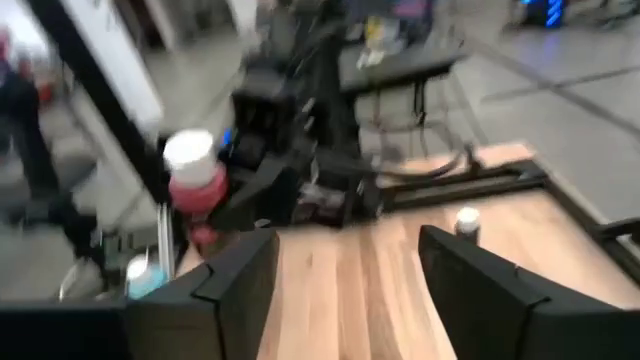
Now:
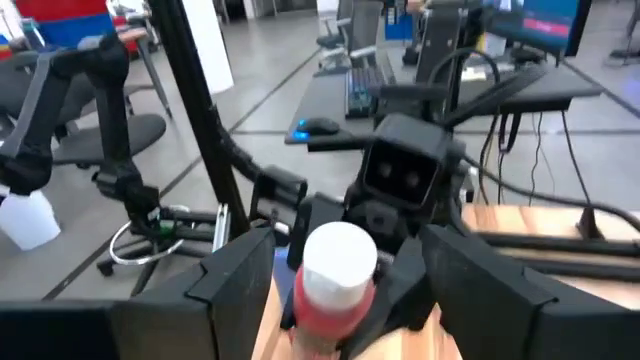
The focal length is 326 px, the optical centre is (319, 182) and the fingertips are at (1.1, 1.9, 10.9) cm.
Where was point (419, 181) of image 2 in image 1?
[273, 120]
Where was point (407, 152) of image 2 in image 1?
[256, 97]
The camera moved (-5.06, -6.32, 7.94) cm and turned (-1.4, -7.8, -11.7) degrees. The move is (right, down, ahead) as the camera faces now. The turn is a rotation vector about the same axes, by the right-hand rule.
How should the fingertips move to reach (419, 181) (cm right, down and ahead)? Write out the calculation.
Match in image 1: (273, 120)
Lens distortion: small
Corrected for the turn = (273, 120) rotated by (1.4, 7.8, 11.7) degrees = (332, 109)
Shift in x = 332 - 419 = -87 px
Pixels from centre = 332 - 319 = 13 px
Depth = (focal length * move right - pixels from centre * move ahead) / shift = (326 * (-5.06) - 13 * 7.94) / (-87) = (-1649.56 - 103.22) / (-87) = -1752.78 / (-87) = 20.1 cm
Right of the camera = (x - centre x) * depth / focal length = (419 - 319) * 20.1 / 326 = 6.2 cm
Down from the camera = (y - centre y) * depth / focal length = (181 - 182) * 20.1 / 326 = -0.1 cm
Offset = (right, down, depth) - fingertips = (6.2, -0.1, 20.1) - (1.1, 1.9, 10.9) = (5.1, -2.0, 9.2) cm
If I closed now, would that point be between the fingertips? no
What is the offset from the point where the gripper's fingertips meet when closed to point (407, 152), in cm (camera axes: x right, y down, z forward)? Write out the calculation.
Match in image 1: (256, 97)
Lens distortion: small
Corrected for the turn = (256, 97) rotated by (1.4, 7.8, 11.7) degrees = (320, 83)
Shift in x = 320 - 407 = -87 px
Pixels from centre = 320 - 319 = 1 px
Depth = (focal length * move right - pixels from centre * move ahead) / shift = (326 * (-5.06) - 1 * 7.94) / (-87) = (-1649.56 - 7.94) / (-87) = -1657.5 / (-87) = 19.1 cm
Right of the camera = (x - centre x) * depth / focal length = (407 - 319) * 19.1 / 326 = 5.2 cm
Down from the camera = (y - centre y) * depth / focal length = (152 - 182) * 19.1 / 326 = -1.8 cm
Offset = (right, down, depth) - fingertips = (5.2, -1.8, 19.1) - (1.1, 1.9, 10.9) = (4.1, -3.7, 8.2) cm
If I closed now, would that point be between the fingertips? no
